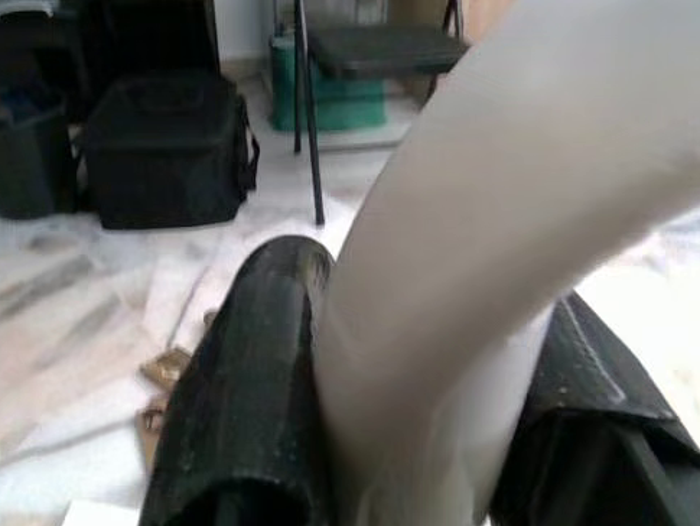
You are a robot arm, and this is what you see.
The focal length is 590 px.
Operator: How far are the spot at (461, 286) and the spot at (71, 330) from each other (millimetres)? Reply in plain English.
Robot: Approximately 1205 mm.
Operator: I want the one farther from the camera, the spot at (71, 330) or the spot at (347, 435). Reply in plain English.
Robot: The spot at (71, 330) is further.
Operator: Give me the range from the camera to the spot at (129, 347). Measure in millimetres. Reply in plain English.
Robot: Estimated at 1102 mm.
